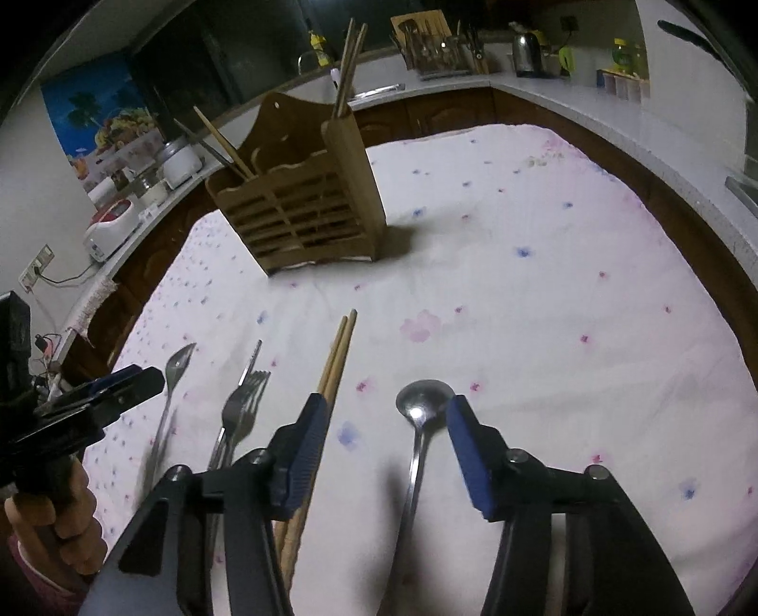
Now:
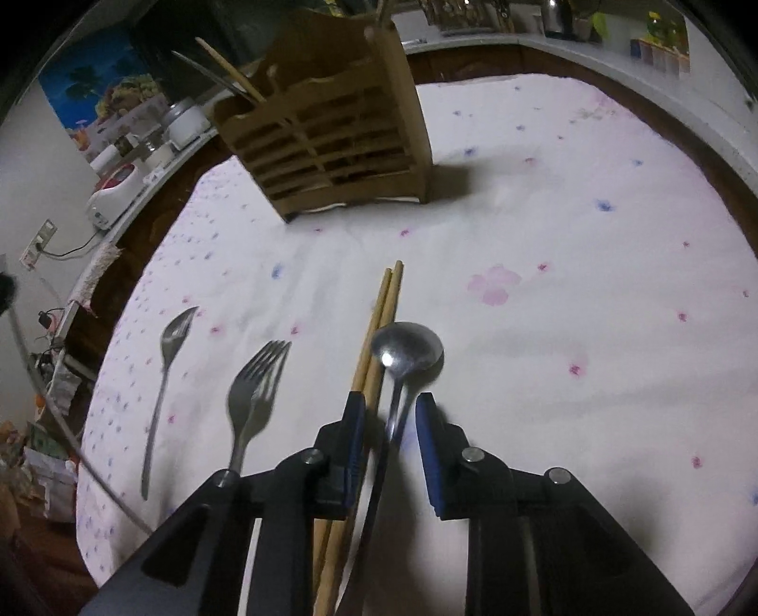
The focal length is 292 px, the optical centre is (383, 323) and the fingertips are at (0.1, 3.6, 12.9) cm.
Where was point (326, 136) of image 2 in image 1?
[297, 209]
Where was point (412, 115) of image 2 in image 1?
[364, 191]
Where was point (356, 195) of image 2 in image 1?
[322, 256]
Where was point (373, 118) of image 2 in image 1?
[332, 196]
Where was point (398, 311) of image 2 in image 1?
[349, 349]
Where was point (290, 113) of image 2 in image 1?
[269, 190]
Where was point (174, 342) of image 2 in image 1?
[177, 372]
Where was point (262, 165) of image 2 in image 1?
[249, 230]
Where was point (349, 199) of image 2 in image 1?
[317, 258]
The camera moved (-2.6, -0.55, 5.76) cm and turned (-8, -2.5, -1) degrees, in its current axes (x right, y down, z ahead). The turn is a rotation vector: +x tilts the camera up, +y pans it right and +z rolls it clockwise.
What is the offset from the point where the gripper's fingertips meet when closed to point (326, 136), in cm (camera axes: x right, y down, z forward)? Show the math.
Match in image 1: (297, 209)
Lens distortion: too large to triangulate
Depth ≈ 17.7 cm
Right of the camera ≈ -4.2 cm
Down from the camera ≈ -13.6 cm
Offset = (right, down, depth) - fingertips = (-4.2, -13.6, 17.7) - (0.1, 3.6, 12.9) = (-4.3, -17.2, 4.8) cm
Between the fingers? no
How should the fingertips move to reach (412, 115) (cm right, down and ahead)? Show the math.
Match in image 1: (364, 191)
Lens distortion: too large to triangulate
Depth ≈ 17.5 cm
Right of the camera ≈ 2.1 cm
Down from the camera ≈ -15.4 cm
Offset = (right, down, depth) - fingertips = (2.1, -15.4, 17.5) - (0.1, 3.6, 12.9) = (2.0, -19.0, 4.6) cm
Between the fingers? no
